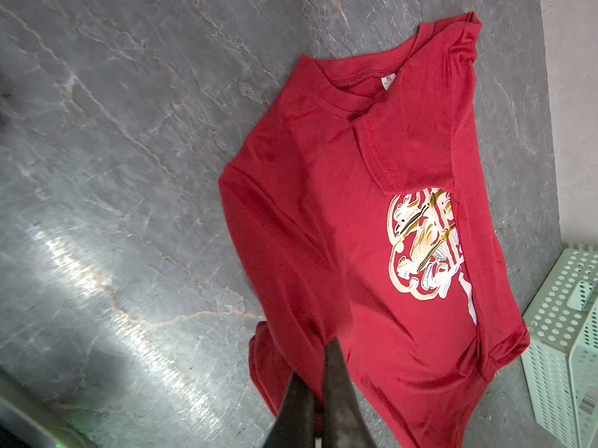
**Question:** Depth of the spot at pixel (x=228, y=98) from the viewer?
**Answer:** 19.3 cm

**Question:** need distance the spot at pixel (x=319, y=117) to the spot at pixel (x=355, y=373)
**Answer:** 25.8 cm

**Question:** In three-dimensional space, how far apart are the spot at pixel (x=315, y=128) and the spot at pixel (x=337, y=64)?
**Answer:** 6.0 cm

**Question:** How far is the spot at pixel (x=81, y=319) from where the picture was taken?
**Answer:** 17.9 cm

**Question:** Estimate how far from the lens the spot at pixel (x=315, y=128) is.
**Answer:** 22.1 cm

**Question:** Camera distance of the spot at pixel (x=337, y=64)?
**Answer:** 22.1 cm

**Question:** How far is the spot at pixel (x=319, y=117) from where the picture was taken?
**Answer:** 22.2 cm

**Question:** Find the distance between the spot at pixel (x=81, y=319) and the spot at pixel (x=228, y=98).
**Answer:** 17.2 cm

